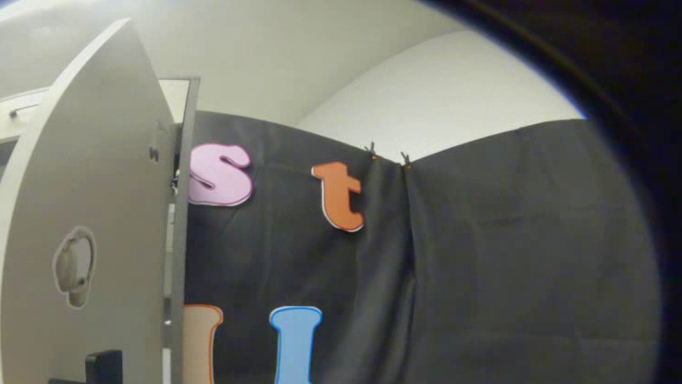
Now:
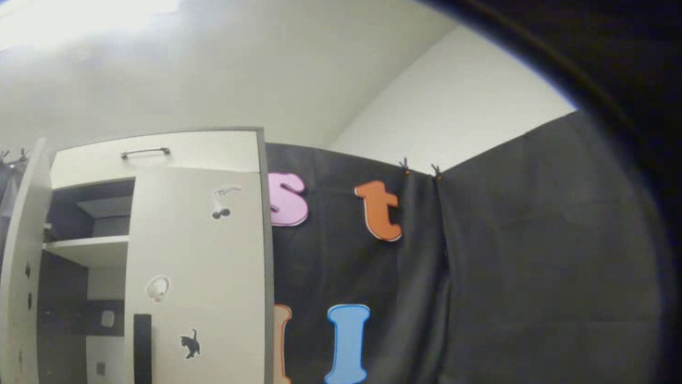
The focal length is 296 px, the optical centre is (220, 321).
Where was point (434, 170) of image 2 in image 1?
[403, 159]
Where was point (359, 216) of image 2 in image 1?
[314, 201]
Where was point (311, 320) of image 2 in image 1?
[248, 325]
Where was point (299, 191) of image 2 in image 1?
[242, 165]
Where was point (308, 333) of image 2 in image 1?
[244, 341]
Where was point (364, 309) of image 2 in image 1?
[314, 312]
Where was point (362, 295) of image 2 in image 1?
[312, 295]
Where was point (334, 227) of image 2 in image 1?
[283, 211]
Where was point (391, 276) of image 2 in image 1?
[349, 274]
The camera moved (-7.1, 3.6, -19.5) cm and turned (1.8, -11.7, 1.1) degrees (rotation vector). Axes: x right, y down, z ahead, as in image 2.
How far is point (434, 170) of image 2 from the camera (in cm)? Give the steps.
Same point in image 1: (403, 159)
Lens distortion: too large to triangulate
Depth by eye: about 95.1 cm
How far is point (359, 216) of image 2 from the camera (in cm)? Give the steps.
Same point in image 1: (314, 201)
Lens distortion: too large to triangulate
Depth by eye: about 92.0 cm
